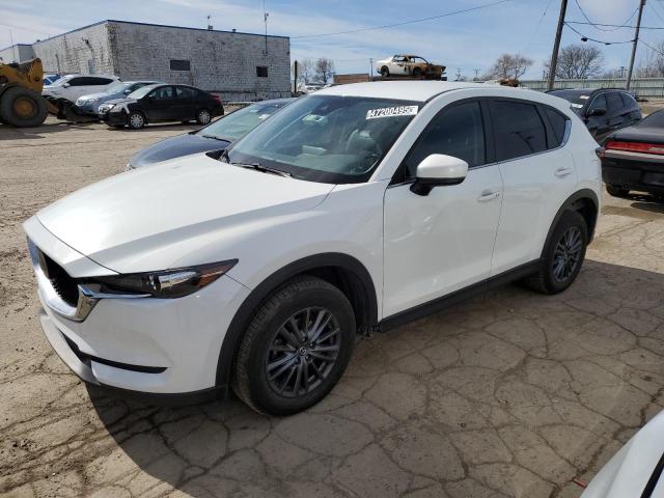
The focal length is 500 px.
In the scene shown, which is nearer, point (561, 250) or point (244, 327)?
point (244, 327)

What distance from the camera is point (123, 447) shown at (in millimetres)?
2521

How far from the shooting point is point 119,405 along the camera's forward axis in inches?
112

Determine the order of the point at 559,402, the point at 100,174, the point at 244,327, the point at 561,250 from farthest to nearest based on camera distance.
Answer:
the point at 100,174
the point at 561,250
the point at 559,402
the point at 244,327

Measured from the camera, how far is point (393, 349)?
3490 mm

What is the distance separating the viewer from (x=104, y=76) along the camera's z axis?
2152cm

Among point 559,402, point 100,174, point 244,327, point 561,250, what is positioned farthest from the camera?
point 100,174

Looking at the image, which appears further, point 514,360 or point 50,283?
point 514,360

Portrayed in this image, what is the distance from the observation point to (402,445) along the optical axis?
2551 millimetres

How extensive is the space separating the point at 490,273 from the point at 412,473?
1.67m

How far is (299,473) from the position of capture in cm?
236

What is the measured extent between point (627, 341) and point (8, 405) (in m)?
4.01

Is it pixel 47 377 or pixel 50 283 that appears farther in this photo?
pixel 47 377

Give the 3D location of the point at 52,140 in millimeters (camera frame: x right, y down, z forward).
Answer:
(-8116, -3147, 14609)

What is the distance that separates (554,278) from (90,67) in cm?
4246

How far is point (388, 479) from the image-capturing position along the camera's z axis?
7.66ft

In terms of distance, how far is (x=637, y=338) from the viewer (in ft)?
12.0

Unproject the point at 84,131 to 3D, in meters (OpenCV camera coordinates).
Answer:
(-8.49, -4.04, 17.27)

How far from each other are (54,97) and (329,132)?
20.3 metres

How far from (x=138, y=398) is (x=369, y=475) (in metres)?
1.12

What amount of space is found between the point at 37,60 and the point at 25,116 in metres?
1.91

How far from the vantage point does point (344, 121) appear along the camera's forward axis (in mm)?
3279

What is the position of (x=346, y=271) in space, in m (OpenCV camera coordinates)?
(0.08, 0.12, 2.74)
